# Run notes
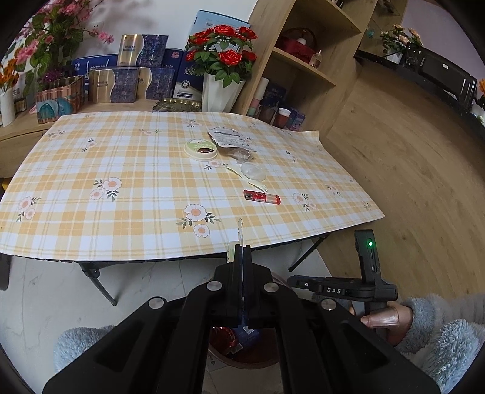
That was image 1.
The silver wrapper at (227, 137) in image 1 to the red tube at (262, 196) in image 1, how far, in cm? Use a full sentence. The actual distance between the silver wrapper at (227, 137) in image 1 and the red tube at (262, 196) in image 1 is close to 22.3 cm.
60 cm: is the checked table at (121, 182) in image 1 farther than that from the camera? no
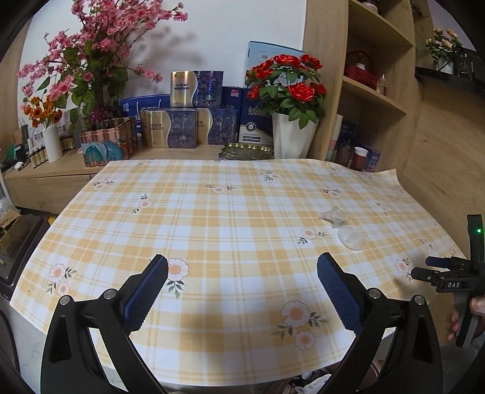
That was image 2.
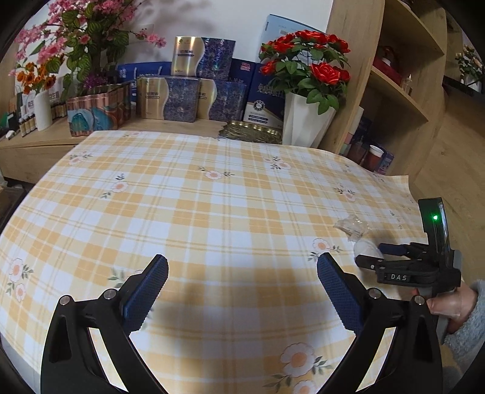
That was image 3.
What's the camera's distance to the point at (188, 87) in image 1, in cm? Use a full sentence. Looking through the camera, the point at (188, 87) in image 1 is about 78.7 cm away.
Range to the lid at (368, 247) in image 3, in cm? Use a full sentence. The camera sees the lid at (368, 247) in image 3 at a depth of 26.2 cm.
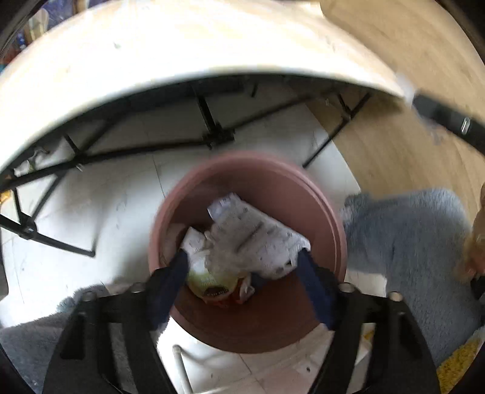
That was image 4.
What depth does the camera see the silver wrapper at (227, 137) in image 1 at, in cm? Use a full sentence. Measured from the camera, the silver wrapper at (227, 137) in image 1 is 51.4 cm away.
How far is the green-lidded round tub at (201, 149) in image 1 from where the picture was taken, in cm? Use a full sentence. The distance from the camera to the green-lidded round tub at (201, 149) in image 1 is 43.4 cm.
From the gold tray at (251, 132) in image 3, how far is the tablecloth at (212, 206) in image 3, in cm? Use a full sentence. The distance separating the gold tray at (251, 132) in image 3 and the tablecloth at (212, 206) in image 3 is roughly 46.2 cm.
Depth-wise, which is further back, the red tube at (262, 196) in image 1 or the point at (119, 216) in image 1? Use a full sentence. Comparing the red tube at (262, 196) in image 1 with the point at (119, 216) in image 1, the object at greater depth is the red tube at (262, 196) in image 1.
